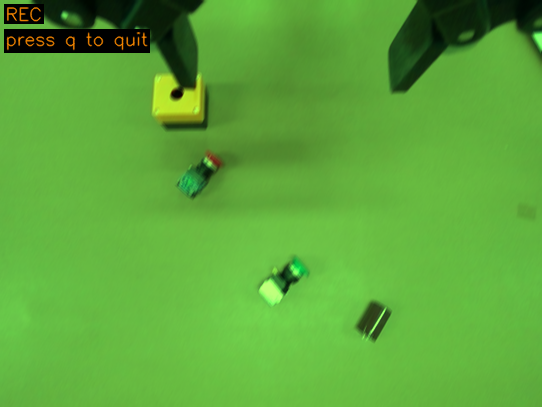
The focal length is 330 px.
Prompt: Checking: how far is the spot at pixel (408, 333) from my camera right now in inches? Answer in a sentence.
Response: I'd estimate 20.1 inches.

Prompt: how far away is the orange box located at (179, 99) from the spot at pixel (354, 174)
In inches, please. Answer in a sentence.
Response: The distance is about 12.5 inches.

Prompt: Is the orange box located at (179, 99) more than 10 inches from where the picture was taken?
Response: Yep.

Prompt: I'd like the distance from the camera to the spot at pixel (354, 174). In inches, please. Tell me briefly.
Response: Approximately 22.1 inches.

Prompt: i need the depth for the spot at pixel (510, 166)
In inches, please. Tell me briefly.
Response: Depth: 22.0 inches.

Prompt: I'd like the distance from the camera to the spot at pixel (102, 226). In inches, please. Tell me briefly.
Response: Estimated at 21.7 inches.

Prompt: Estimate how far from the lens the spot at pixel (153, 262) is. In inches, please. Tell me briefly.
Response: Roughly 21.2 inches.

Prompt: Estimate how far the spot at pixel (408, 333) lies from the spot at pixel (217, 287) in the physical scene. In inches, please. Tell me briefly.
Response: Approximately 12.2 inches.

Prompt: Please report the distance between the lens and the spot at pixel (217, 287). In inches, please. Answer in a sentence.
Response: It's roughly 20.8 inches from the lens.

